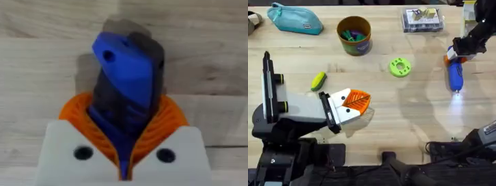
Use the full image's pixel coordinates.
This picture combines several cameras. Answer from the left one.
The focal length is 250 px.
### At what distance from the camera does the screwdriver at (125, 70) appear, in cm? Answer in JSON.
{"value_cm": 15.2}

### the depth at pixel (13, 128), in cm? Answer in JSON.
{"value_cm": 21.7}

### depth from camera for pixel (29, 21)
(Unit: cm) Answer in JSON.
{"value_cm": 16.4}

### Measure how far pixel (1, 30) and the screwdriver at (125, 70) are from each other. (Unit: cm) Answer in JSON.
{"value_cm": 9.1}

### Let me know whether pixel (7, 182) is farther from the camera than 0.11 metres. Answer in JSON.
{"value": true}

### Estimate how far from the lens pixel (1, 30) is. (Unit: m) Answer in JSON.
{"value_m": 0.167}

